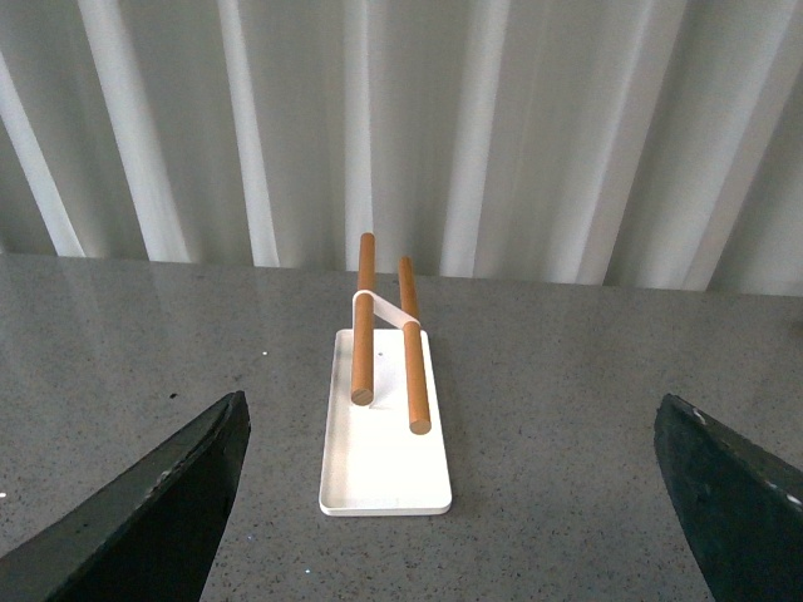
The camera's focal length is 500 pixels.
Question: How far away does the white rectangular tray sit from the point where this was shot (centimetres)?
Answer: 43.6

